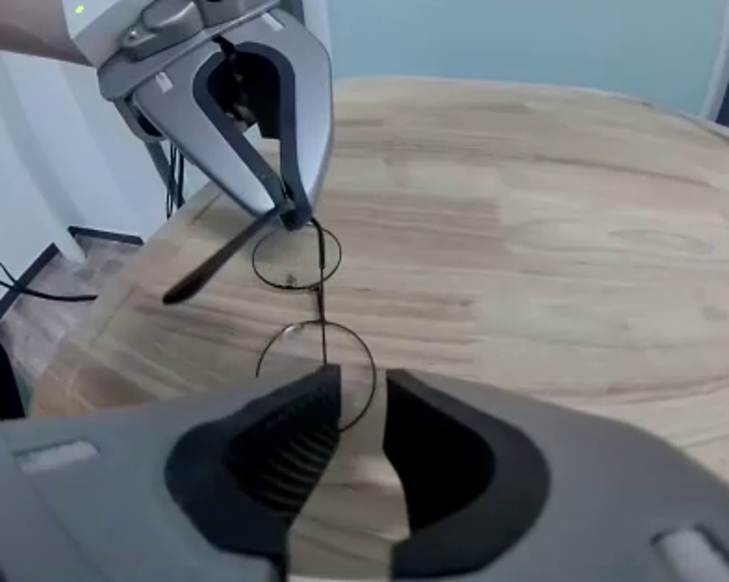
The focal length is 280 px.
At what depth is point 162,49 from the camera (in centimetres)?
8.7

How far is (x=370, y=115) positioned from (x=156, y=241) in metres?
0.323

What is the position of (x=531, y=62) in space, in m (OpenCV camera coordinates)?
(0.573, -0.726, 0.649)

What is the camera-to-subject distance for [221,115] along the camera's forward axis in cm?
10.2

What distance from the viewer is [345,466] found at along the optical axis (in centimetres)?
11.4

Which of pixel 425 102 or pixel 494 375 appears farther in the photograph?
pixel 425 102

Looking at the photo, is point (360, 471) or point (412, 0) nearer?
point (360, 471)

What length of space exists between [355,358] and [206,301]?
104 mm

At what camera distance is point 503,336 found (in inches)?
5.57

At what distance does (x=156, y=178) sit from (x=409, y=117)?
1.354 m

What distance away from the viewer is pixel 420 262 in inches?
6.95

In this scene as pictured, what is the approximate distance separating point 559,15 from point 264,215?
111.3cm

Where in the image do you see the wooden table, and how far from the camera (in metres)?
(592,247), 0.169 metres

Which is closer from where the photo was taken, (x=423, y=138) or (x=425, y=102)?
(x=423, y=138)

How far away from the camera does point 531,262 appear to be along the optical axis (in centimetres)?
16.8

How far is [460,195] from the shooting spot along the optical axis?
21.6 centimetres

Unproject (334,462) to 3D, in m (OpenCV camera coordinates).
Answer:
(-0.012, 0.074, 0.116)

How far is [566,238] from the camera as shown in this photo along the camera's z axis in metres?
0.176
